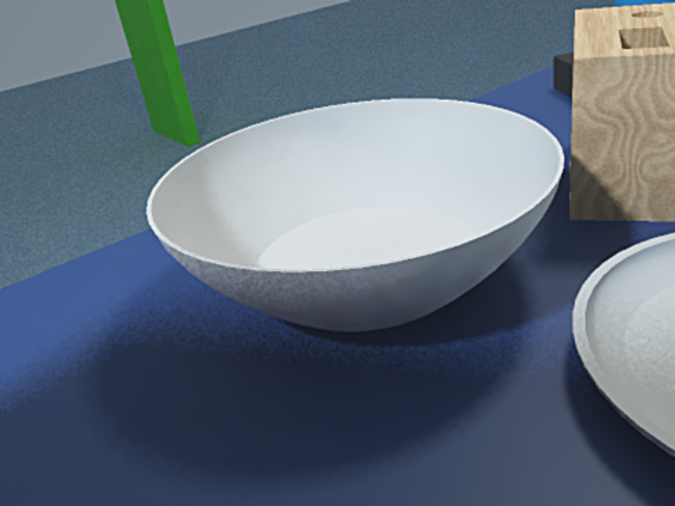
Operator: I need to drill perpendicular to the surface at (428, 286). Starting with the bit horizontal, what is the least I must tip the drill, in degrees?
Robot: 30
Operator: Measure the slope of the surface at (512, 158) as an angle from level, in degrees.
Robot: 59
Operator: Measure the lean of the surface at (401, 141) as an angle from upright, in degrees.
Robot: 33
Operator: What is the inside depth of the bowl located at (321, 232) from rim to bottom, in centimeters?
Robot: 4.6
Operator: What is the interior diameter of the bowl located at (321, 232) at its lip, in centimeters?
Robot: 16.9
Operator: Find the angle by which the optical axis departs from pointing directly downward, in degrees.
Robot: 61
